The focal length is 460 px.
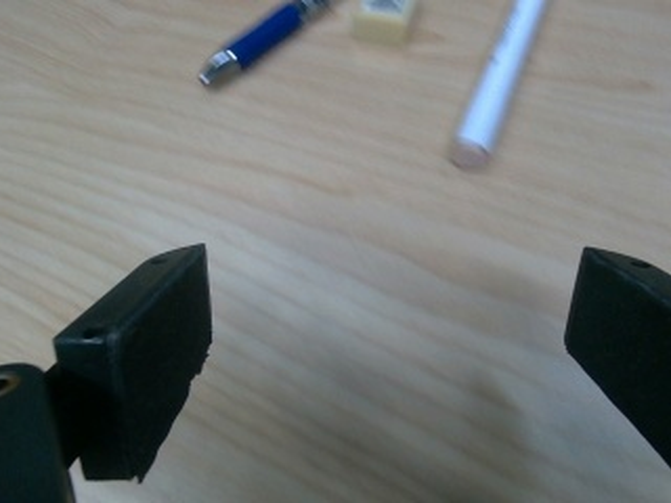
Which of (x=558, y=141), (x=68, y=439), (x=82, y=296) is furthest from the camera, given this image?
(x=558, y=141)

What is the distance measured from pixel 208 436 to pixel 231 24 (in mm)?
179

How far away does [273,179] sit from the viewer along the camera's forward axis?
0.157 meters

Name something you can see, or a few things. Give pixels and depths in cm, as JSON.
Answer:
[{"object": "blue pen", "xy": [267, 36], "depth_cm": 18.9}]

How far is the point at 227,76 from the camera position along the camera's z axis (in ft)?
0.608

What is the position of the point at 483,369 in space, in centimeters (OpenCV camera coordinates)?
(3.9, 3.2, 12.0)

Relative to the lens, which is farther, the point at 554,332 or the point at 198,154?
the point at 198,154

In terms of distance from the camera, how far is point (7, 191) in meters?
0.160

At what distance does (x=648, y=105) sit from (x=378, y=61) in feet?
0.346

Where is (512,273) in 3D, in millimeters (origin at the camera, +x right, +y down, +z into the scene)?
(53, 7, 135)

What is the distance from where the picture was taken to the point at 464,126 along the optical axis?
153 mm

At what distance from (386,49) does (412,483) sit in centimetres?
16.6

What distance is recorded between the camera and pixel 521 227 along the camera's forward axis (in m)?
0.143

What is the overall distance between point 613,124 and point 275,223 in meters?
0.128

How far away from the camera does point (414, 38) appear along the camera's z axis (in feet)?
0.646

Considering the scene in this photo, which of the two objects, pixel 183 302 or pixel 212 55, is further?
pixel 212 55

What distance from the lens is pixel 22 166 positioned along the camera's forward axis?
0.167 m

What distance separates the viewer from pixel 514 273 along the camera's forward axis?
0.135 m
